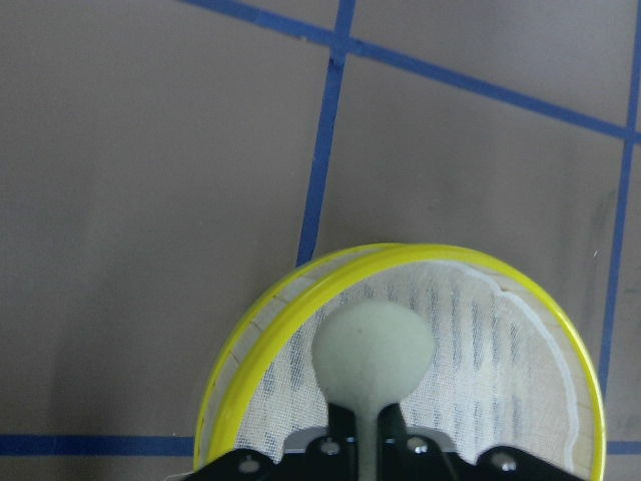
[request] Range to the point at (285, 347)? Answer in centimetres. Tell me briefly.
[reply] Roughly 23.5cm from the viewpoint.
[request] Give me the range from the camera to the point at (129, 352). Answer in centimetres. Tell me briefly.
[reply] 23.6cm or so.
[request] Calculate the distance from the point at (129, 352) to the point at (224, 316). Answer in centimetres. Tell me briefly.
[reply] Approximately 5.0cm.
[request] What depth would a depth sensor at the camera report for the point at (224, 316)? Answer in centimetres. Tell me briefly.
[reply] 25.2cm from the camera.
[request] Find which of the point at (120, 393) and the point at (540, 93) lies farther from the camera. Tell me briefly.
[reply] the point at (540, 93)
[request] Not the pixel distance, the real one: how far is the point at (120, 393) from the point at (455, 95)? Answer in centimetres. Tell me briefly.
[reply] I get 26.4cm.
